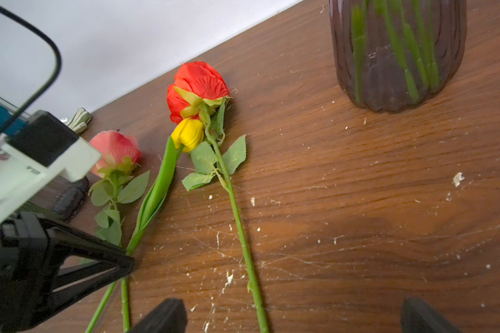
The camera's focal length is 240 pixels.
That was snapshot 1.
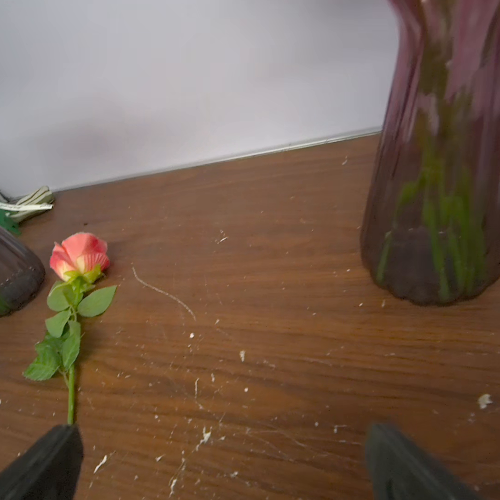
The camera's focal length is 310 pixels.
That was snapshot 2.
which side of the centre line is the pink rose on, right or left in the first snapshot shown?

left

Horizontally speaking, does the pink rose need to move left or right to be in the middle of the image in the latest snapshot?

right

